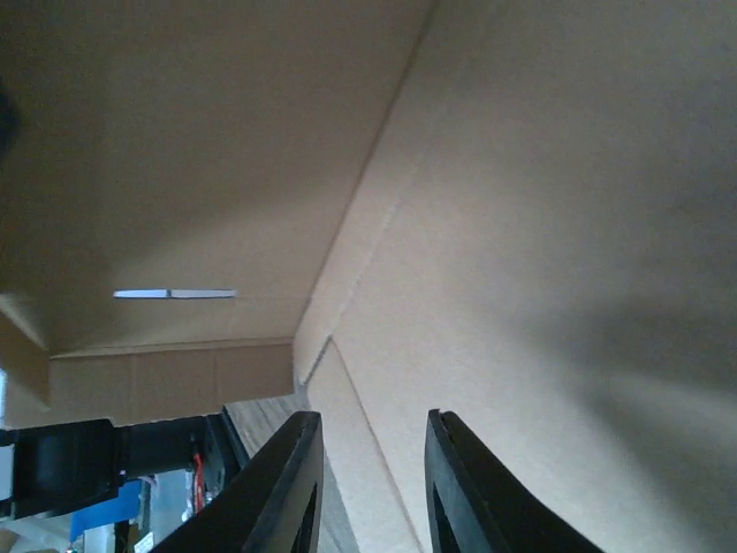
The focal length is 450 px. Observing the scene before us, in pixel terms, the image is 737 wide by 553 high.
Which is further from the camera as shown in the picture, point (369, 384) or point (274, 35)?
point (369, 384)

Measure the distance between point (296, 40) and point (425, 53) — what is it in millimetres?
50

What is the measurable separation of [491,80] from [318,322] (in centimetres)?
14.1

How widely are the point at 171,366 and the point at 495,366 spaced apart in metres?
0.160

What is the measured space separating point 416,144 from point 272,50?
0.192ft

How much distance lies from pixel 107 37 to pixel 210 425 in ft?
1.091

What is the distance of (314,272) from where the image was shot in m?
0.225

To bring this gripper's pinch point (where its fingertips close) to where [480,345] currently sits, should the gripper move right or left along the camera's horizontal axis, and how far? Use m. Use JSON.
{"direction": "right", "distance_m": 0.033}

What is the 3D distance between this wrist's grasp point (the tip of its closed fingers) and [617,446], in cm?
5.4

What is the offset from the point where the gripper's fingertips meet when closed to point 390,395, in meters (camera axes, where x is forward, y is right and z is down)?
(0.078, 0.008, 0.012)

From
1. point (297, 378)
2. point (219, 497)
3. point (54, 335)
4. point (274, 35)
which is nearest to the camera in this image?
point (219, 497)

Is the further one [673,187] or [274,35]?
[274,35]

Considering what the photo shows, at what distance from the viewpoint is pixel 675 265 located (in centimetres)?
9.0

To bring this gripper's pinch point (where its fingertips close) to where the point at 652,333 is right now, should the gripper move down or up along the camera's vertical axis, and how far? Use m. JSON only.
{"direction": "up", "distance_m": 0.022}

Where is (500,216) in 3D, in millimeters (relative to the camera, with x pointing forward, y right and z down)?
(130, 39, -17)

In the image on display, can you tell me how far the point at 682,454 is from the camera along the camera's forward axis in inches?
3.46

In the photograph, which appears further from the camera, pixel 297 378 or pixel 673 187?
pixel 297 378

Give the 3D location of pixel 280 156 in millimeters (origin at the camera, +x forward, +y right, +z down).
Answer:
(165, -32, -44)

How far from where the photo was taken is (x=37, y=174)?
129mm

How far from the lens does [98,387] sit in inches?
7.83

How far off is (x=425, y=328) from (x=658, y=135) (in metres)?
0.089

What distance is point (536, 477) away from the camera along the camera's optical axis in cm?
11.6

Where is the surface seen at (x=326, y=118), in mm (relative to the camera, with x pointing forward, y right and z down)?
(163, -14, -57)

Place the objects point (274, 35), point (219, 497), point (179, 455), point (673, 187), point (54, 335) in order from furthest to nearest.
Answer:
point (179, 455) > point (54, 335) > point (274, 35) > point (673, 187) > point (219, 497)

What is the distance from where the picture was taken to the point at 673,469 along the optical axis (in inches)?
3.50

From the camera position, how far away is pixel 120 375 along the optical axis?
205 millimetres

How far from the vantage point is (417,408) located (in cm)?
15.9
